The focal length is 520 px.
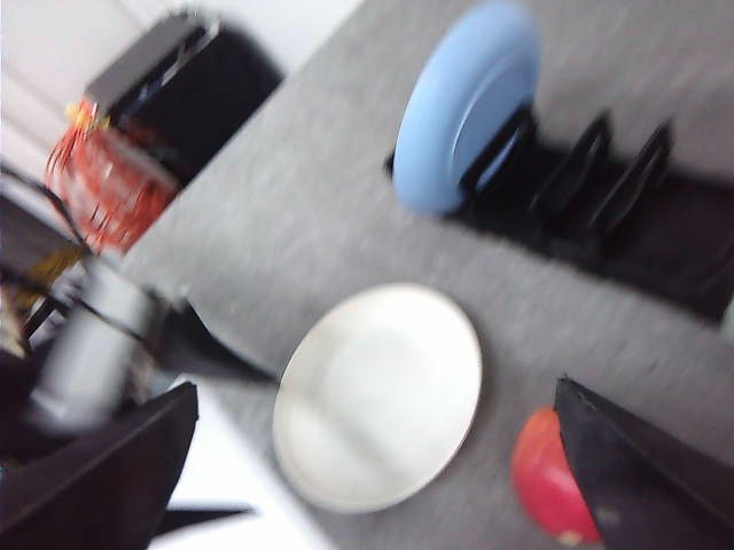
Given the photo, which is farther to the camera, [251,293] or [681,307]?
[251,293]

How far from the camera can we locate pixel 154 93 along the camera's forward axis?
1.577 metres

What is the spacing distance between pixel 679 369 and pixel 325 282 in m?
0.358

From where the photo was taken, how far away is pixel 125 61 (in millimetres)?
1762

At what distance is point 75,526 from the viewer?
77mm

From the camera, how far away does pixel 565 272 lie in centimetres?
44.6

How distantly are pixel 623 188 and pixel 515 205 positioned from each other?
0.120 metres

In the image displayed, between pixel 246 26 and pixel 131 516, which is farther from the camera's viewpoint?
pixel 246 26

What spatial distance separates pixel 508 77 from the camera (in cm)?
42.7

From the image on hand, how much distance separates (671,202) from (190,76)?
5.130 ft

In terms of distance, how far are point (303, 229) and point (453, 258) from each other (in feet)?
0.759

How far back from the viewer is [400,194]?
1.465 feet

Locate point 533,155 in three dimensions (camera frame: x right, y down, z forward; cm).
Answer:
(15.7, -11.8, 51.9)

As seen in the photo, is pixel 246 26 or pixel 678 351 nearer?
pixel 678 351

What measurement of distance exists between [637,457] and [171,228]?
0.849 metres

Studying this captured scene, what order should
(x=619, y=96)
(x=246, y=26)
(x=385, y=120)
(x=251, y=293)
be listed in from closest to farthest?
(x=619, y=96) < (x=251, y=293) < (x=385, y=120) < (x=246, y=26)

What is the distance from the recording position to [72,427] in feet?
0.784

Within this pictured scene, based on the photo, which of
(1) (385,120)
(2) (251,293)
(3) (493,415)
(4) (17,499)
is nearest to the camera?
(4) (17,499)

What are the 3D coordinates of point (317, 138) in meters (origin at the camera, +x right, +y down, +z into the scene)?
(-0.090, -0.204, 0.779)

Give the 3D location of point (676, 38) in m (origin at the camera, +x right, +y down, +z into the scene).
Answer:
(0.307, -0.242, 0.534)

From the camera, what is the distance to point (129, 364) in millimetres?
264

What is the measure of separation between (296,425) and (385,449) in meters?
0.096

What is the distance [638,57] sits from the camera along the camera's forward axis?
1.786ft
